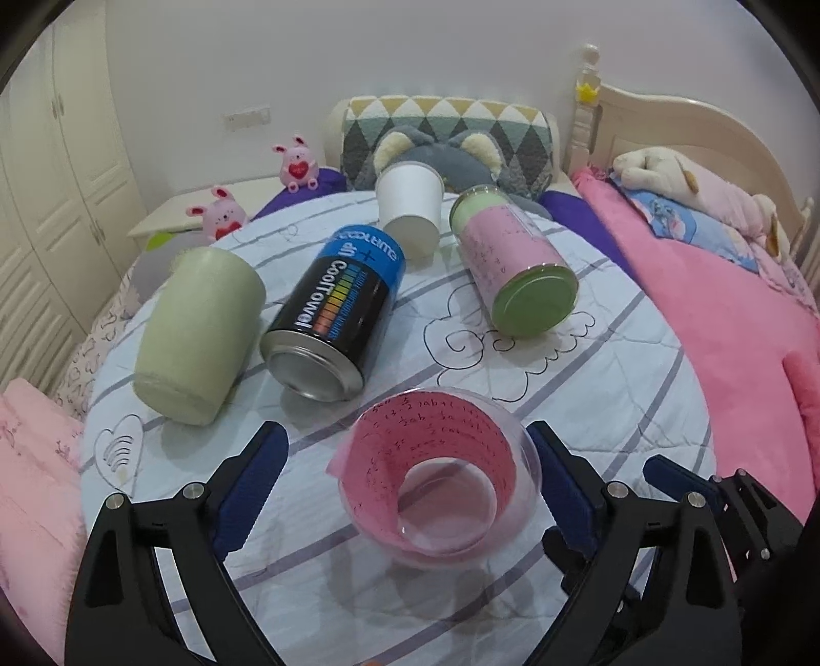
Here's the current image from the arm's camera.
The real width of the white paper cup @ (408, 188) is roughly 2.2 in.
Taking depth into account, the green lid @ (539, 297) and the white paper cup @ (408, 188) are 6.3 in apart.
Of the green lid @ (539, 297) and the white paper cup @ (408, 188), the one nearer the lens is the green lid.
